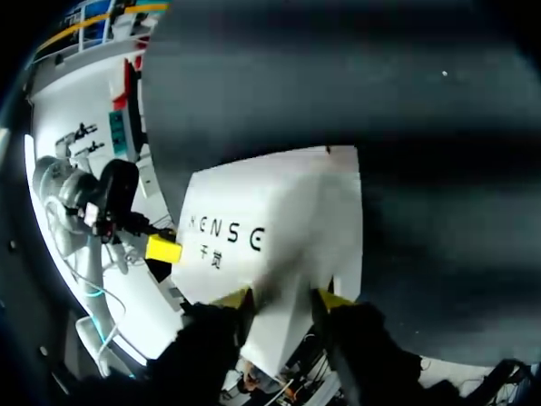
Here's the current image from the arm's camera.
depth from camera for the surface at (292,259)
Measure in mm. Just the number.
106
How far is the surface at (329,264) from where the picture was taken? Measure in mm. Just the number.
112
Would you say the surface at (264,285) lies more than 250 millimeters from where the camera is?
no
